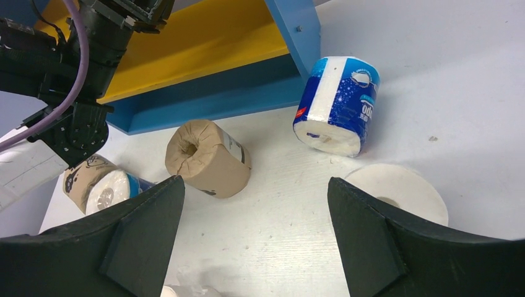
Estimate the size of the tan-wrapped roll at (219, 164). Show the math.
True size ≈ 14.7 cm
Edges: (172, 137), (247, 180)
Size in pixels = √((247 - 172)² + (180 - 137)²) = 86 px
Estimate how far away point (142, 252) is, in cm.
9.6
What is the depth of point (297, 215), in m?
0.418
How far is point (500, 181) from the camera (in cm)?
32.4
